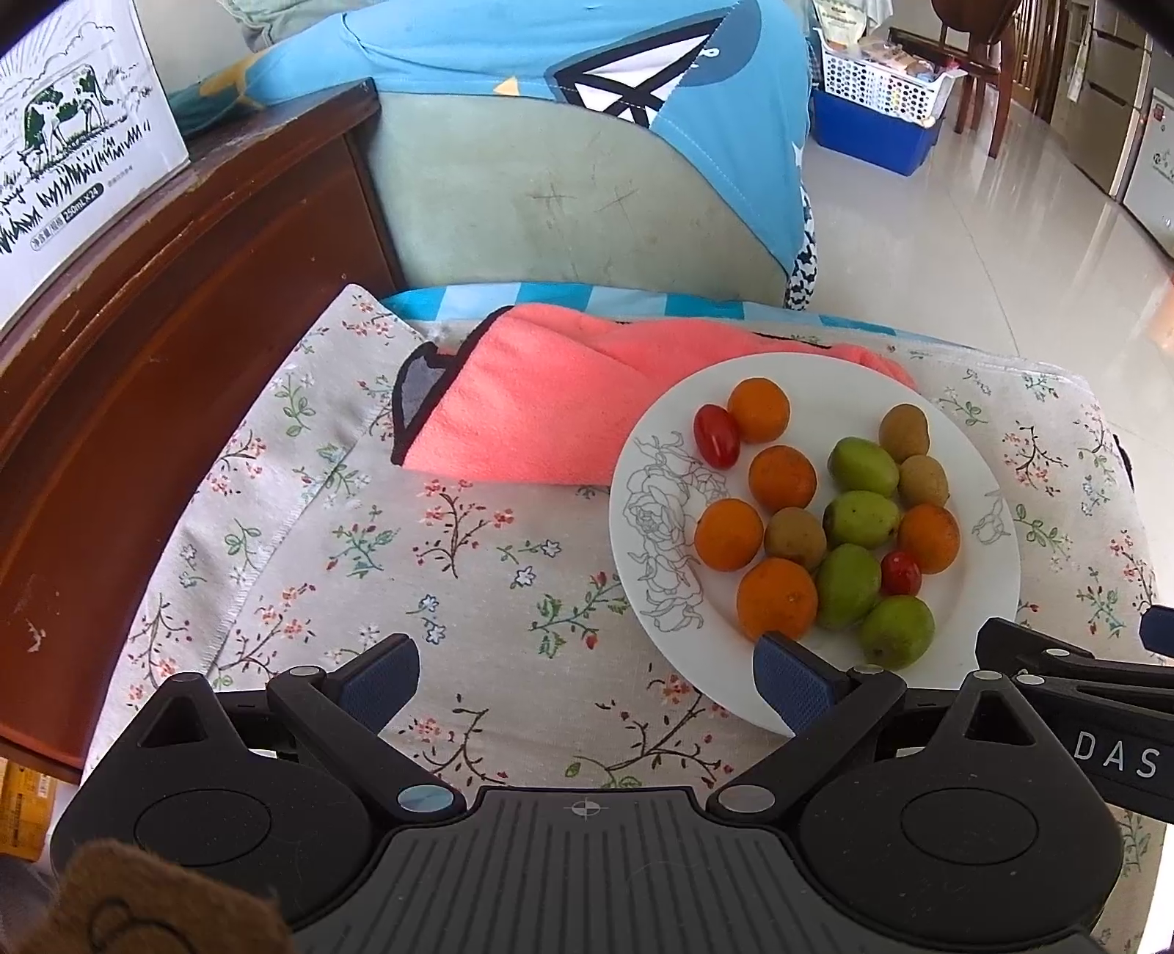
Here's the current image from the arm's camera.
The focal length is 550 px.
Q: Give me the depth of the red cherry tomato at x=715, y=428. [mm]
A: ~247 millimetres
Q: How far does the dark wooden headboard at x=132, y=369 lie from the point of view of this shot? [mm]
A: ~202 millimetres
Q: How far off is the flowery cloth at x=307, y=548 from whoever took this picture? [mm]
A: ~269 millimetres
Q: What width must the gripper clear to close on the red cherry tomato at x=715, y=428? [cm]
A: ~2.2 centimetres
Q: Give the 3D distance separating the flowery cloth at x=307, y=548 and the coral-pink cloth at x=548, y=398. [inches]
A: ~6.0 inches
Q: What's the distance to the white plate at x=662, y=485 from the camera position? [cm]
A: ~24.7 centimetres
